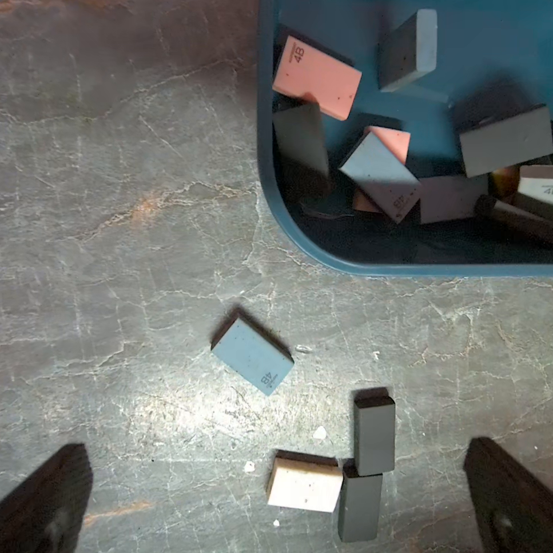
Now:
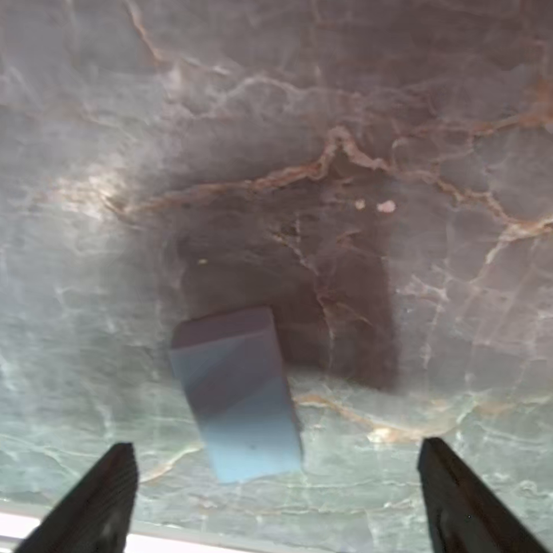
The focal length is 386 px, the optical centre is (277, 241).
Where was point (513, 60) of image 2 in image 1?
[397, 548]
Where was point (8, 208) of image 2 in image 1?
out of view
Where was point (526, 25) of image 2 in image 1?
[397, 540]
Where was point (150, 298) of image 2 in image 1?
out of view
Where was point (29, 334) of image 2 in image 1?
out of view
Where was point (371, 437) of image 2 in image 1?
out of view
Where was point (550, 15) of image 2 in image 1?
[403, 536]
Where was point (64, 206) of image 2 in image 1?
out of view
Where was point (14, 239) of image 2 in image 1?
out of view
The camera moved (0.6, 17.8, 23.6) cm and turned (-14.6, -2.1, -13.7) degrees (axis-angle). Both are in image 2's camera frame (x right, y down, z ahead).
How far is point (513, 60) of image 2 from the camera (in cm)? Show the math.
Match in image 1: (397, 548)
Lens distortion: small, but non-square pixels can throw off triangulation
Estimated depth ≈ 7.7 cm
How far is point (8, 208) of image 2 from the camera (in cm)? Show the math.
Match in image 1: out of view, so can't triangulate
Estimated depth ≈ 8.2 cm
